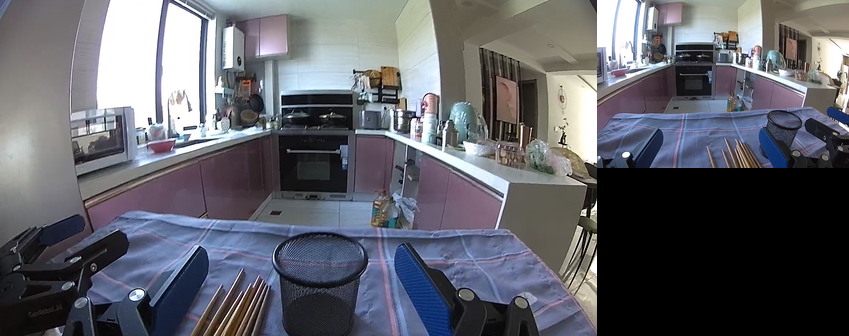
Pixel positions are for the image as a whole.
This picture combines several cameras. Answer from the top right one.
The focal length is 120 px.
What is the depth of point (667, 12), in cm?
208.3
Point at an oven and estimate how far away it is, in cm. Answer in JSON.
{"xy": [694, 82], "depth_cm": 241.5}
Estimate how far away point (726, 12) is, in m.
2.471
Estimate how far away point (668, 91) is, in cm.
225.4
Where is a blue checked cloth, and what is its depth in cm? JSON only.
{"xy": [678, 144], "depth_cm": 26.7}
